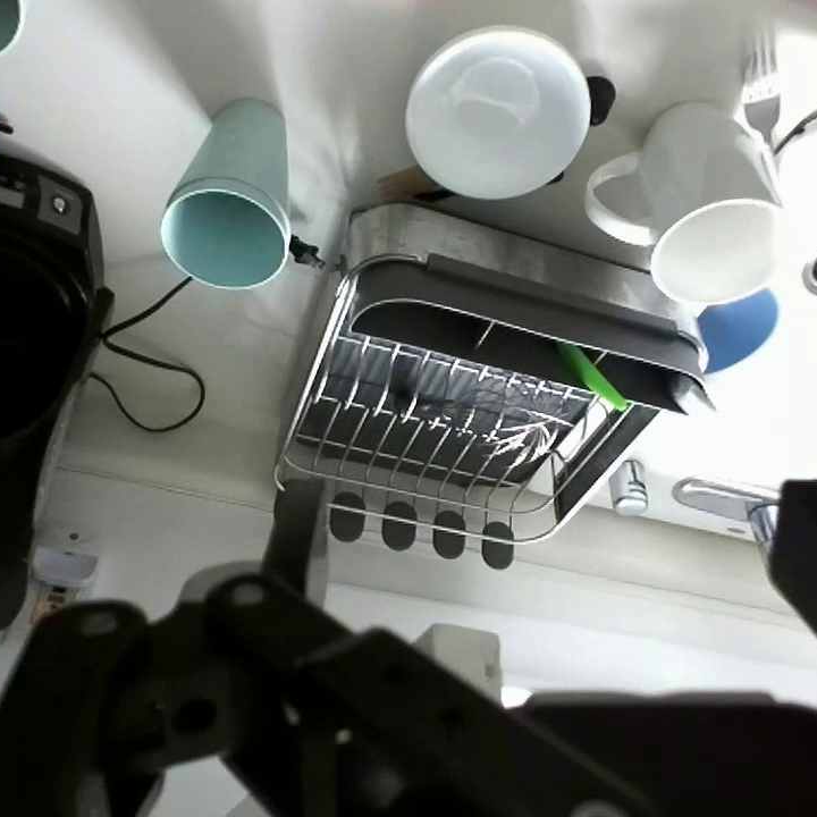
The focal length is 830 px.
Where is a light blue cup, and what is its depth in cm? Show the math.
Location: (225, 219)
Edges: (173, 194), (286, 194)
Apparent size = 286 - 173 = 113 px
True size ≈ 7.7 cm
Depth = focal length × true size / apparent size = 830 × 7.7 / 113 = 56.6 cm
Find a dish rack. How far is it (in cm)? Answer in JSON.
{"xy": [452, 429], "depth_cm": 88.3}
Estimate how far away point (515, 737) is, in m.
0.080
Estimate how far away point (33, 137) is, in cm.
67.8
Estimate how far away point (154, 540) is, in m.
0.879
